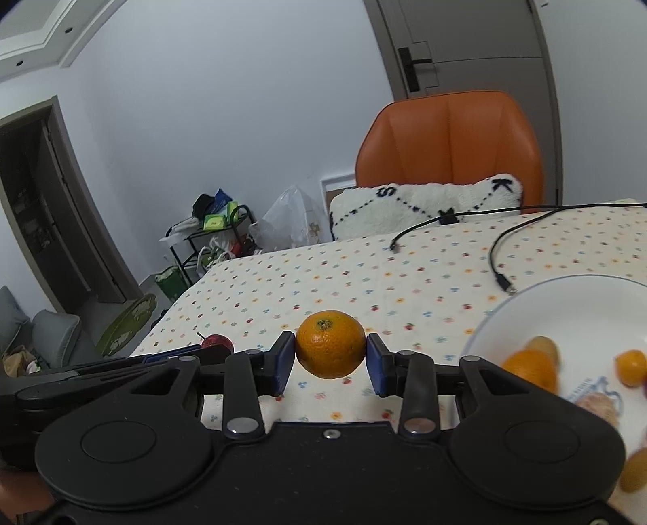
Checking the spot at (458, 453) against the spot at (407, 19), the farther from the camera turns out to be the spot at (407, 19).
The camera is separated from the spot at (370, 135) by 73.2 centimetres.
The distance from the spot at (96, 232) to the spot at (370, 135) is 248.7 centimetres.
